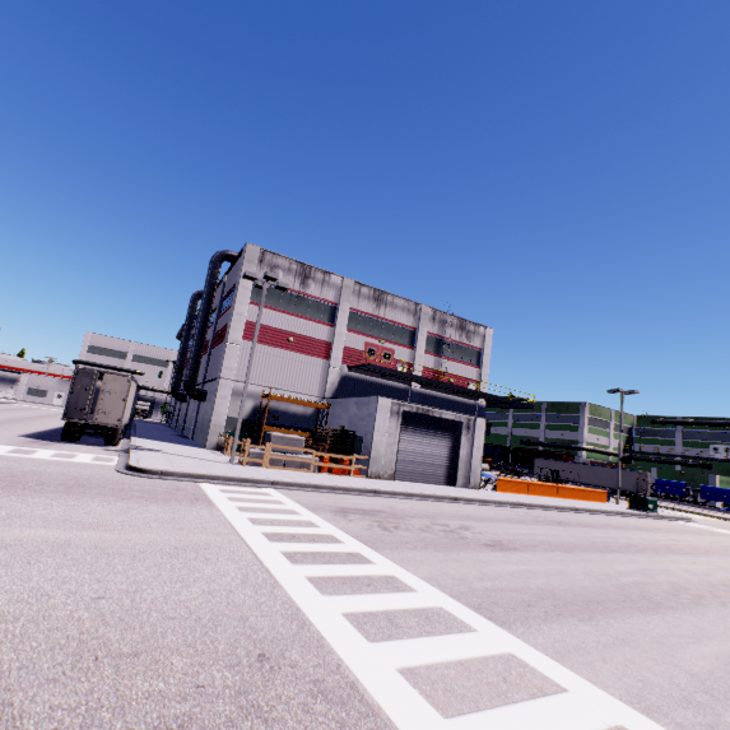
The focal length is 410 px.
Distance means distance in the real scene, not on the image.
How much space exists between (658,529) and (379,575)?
23125mm

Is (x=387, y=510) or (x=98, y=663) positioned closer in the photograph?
(x=98, y=663)

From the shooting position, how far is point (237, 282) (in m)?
29.4

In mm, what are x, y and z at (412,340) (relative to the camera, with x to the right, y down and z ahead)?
(4124, -2129, 36635)

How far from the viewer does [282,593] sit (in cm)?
612

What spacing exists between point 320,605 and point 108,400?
20194mm

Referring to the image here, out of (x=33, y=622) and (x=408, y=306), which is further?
(x=408, y=306)

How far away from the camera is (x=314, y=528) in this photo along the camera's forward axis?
34.9ft

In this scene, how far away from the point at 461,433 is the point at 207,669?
2532 cm

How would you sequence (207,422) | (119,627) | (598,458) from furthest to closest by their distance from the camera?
(598,458), (207,422), (119,627)

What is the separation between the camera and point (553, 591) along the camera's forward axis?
8.45 m

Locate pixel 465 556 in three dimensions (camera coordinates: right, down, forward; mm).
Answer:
(2500, 4799, 10237)

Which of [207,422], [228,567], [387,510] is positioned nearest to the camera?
[228,567]

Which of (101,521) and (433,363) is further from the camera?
(433,363)

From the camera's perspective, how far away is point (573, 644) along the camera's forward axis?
6040 mm

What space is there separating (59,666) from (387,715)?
3083 mm

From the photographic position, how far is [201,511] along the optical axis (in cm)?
1047

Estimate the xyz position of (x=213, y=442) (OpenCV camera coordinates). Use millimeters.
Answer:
(-10331, 5288, 27176)

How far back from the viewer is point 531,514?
69.8 feet

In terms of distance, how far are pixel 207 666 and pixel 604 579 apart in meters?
9.95

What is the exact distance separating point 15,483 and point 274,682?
1039 cm

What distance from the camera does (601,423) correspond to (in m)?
78.4

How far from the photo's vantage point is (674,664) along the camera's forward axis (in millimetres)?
5917
